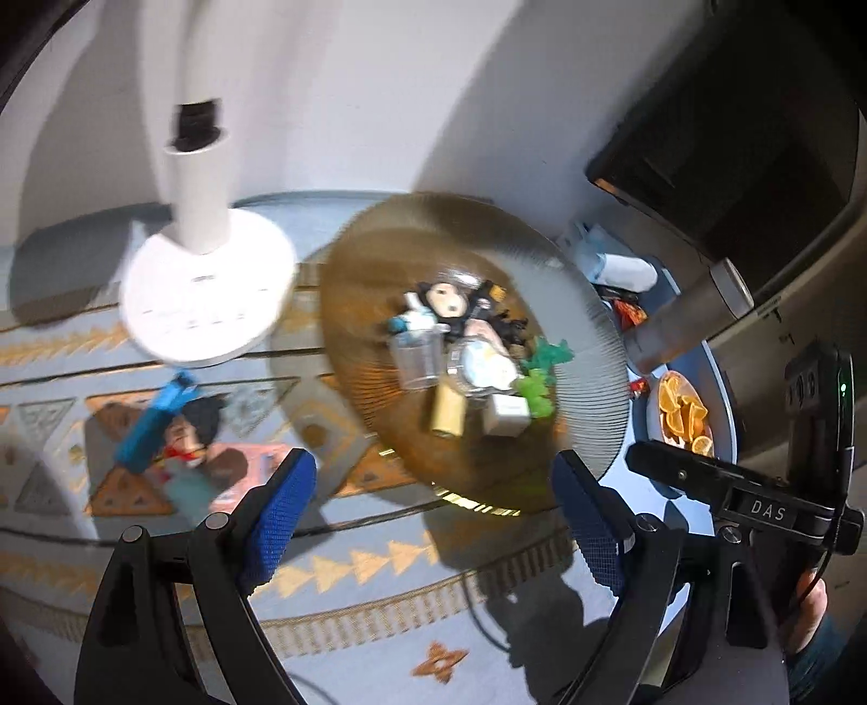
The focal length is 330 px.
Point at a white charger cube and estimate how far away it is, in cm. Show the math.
Pixel: (506, 415)
Endpoints: (481, 414), (530, 417)
Span in pixels = √((530 - 481)² + (417 - 414)²) = 49 px
Physical span ≈ 4.0 cm
Distance = focal length · physical span / span in pixels = 330 · 4.0 / 49 = 26.9 cm
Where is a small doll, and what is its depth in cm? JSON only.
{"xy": [198, 428], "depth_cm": 16.4}
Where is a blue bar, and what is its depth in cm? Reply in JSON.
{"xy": [154, 420], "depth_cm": 15.6}
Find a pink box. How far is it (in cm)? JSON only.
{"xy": [238, 478], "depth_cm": 16.8}
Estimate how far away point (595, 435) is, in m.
0.256
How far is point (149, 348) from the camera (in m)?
0.176
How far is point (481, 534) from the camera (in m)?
0.229
